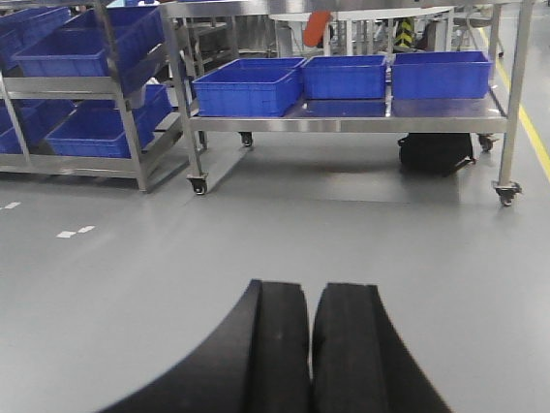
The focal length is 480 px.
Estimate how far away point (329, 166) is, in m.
2.573
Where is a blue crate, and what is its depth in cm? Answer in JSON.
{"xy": [422, 76], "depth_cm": 223.2}
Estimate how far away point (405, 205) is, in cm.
212.5
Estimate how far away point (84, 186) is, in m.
2.501
